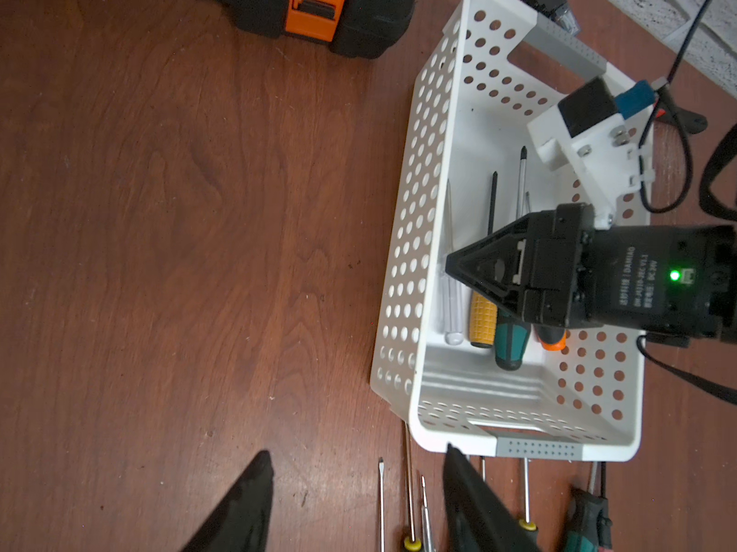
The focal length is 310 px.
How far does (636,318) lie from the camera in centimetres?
18.1

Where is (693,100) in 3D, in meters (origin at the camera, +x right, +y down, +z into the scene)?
(0.483, -0.244, 0.482)

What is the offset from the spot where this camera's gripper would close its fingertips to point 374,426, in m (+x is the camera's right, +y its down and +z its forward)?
(0.008, 0.062, 0.159)

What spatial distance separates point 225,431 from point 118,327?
3.75 inches

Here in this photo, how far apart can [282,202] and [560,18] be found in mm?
369

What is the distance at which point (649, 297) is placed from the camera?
0.18 m

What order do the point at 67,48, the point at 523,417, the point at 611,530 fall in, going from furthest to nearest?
1. the point at 611,530
2. the point at 523,417
3. the point at 67,48

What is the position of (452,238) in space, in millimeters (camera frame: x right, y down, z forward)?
(78, -32, 292)

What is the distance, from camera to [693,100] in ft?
1.58

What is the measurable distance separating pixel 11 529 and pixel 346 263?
0.824 feet

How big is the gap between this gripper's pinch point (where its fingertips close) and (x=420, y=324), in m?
0.10

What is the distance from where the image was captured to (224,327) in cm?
21.7

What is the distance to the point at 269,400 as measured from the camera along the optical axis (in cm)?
22.4

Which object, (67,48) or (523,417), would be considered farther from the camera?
(523,417)

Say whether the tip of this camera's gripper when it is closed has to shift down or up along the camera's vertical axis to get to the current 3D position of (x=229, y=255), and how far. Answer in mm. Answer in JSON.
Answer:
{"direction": "up", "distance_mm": 67}

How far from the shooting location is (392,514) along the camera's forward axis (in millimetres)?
250

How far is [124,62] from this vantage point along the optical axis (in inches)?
8.28

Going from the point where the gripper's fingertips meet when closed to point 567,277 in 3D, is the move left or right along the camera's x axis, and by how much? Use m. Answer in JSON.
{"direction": "right", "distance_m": 0.123}

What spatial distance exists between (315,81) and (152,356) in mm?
231

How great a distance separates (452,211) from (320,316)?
0.15 meters

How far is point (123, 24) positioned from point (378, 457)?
0.35 m

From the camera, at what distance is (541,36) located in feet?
0.81

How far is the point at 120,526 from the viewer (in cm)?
18.5

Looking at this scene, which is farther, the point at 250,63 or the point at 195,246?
the point at 250,63

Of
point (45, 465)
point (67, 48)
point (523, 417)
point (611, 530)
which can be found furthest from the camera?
point (611, 530)

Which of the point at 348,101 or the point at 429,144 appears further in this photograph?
the point at 348,101

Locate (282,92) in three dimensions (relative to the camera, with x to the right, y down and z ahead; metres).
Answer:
(-0.069, -0.136, 0.249)
